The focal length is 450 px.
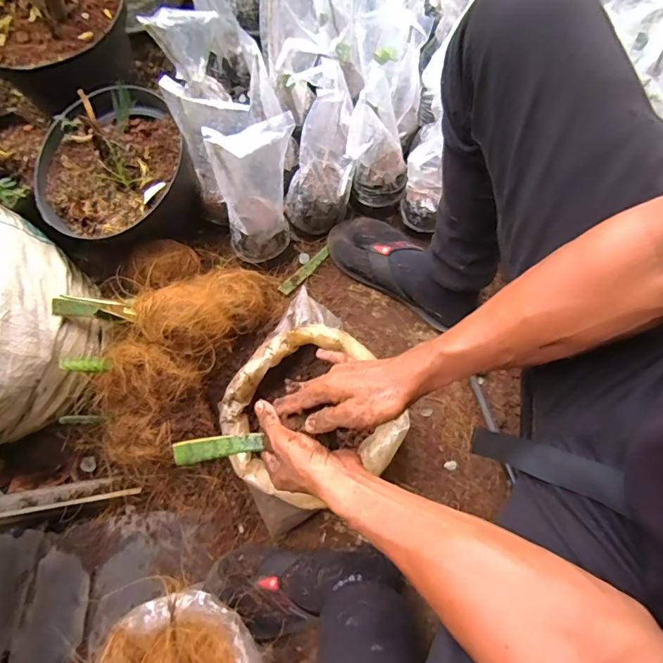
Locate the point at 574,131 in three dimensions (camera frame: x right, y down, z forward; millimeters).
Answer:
(184, -151, 339)

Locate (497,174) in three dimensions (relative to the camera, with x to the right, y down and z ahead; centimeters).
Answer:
(14.1, -13.4, 38.1)

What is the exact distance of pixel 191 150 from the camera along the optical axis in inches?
25.40

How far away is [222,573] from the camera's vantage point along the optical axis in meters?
0.598

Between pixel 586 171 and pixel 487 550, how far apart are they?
0.958 ft

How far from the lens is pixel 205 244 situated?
2.520 feet

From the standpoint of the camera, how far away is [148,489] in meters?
0.645

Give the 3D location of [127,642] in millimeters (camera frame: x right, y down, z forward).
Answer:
(-214, 327, 471)

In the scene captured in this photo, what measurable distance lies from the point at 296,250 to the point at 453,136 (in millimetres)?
374

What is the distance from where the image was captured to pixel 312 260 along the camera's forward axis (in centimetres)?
74.0

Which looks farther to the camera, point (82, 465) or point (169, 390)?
point (82, 465)

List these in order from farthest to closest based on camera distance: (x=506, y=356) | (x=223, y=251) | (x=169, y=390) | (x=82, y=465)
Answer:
(x=223, y=251) → (x=82, y=465) → (x=169, y=390) → (x=506, y=356)

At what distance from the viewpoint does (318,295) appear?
2.390 feet

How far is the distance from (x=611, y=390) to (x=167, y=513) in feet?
1.875

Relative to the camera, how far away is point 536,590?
0.935 feet

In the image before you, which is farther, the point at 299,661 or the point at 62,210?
the point at 62,210

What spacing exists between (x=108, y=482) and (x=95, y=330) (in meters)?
0.224

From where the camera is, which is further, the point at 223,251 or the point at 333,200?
the point at 223,251

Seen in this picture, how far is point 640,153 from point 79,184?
723mm

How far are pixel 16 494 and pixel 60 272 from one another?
0.322 meters

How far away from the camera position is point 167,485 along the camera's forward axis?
0.653 meters

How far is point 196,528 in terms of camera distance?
631 mm

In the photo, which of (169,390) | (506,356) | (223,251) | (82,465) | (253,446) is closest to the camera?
(506,356)
